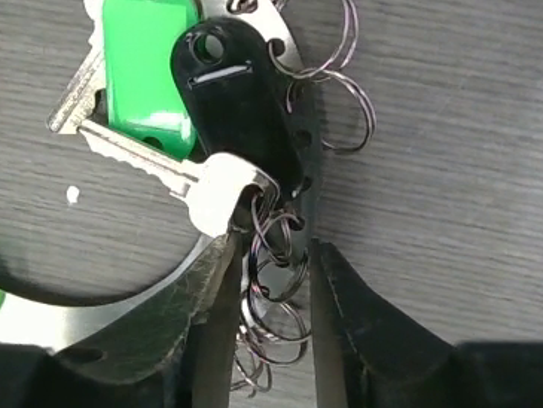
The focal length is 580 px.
Prompt: what's the real distance the point at (x=287, y=365) to the point at (x=274, y=137)
1. 71 mm
2. 333 mm
3. 33 mm
4. 154 mm
Response: 1

Prompt: Report the point-to-point distance between the point at (x=201, y=143) and the point at (x=284, y=241).
1. 33 mm
2. 20 mm
3. 56 mm
4. 12 mm
Response: 1

Prompt: Depth reading at the point at (x=287, y=365)?
1. 1601 mm
2. 758 mm
3. 359 mm
4. 170 mm
Response: 4

Prompt: Can you tell how far the point at (x=191, y=346) is from the camera?
1. 38 mm
2. 55 mm
3. 81 mm
4. 119 mm
Response: 3

Prompt: What is the Euclidean distance between the point at (x=491, y=270) and the point at (x=392, y=300)?
1. 27 mm
2. 14 mm
Response: 1

